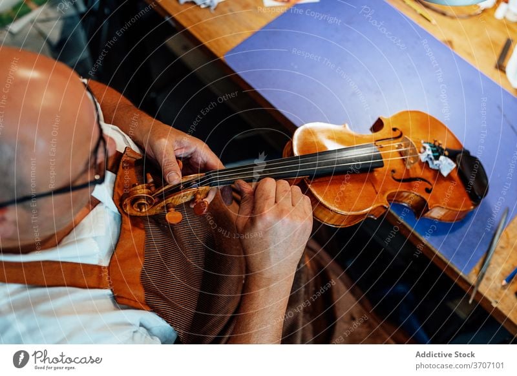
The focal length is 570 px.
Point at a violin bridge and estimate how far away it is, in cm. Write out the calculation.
Pixel: (408, 151)
Endpoints: (402, 137), (413, 164)
Apparent size = √((413 − 402)² + (164 − 137)²) = 29 px
Actual size ≈ 4.1 cm
Depth = focal length × actual size ÷ apparent size = 570 × 4.1 ÷ 29 = 80.6 cm
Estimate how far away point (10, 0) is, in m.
0.760
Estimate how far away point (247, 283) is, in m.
0.691
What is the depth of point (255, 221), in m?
0.691
